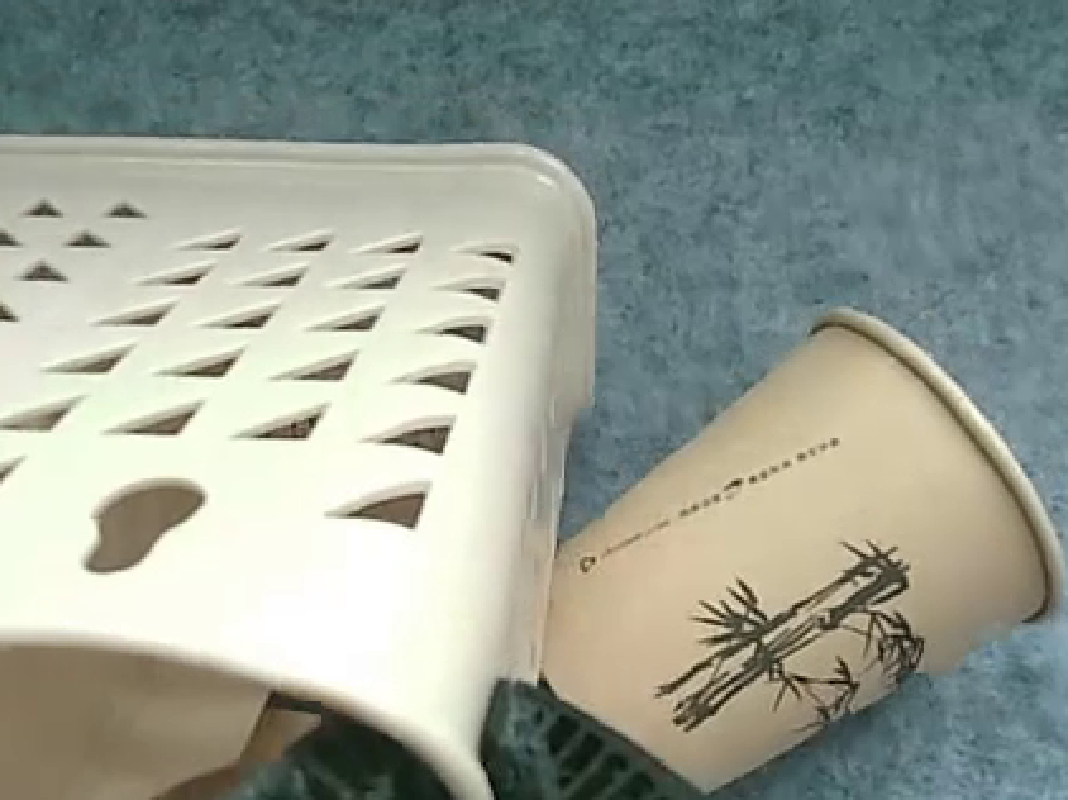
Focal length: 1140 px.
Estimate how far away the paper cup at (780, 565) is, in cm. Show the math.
Physical span: about 6.4 cm
Endpoints: (678, 449), (890, 690)
Apparent span = sqrt((890 - 678)^2 + (690 - 449)^2) = 321 px
Depth = focal length * physical span / apparent span = 1140 * 6.4 / 321 = 22.7 cm
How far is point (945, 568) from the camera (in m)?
0.214
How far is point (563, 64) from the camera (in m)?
0.301
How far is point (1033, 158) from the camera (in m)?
0.290
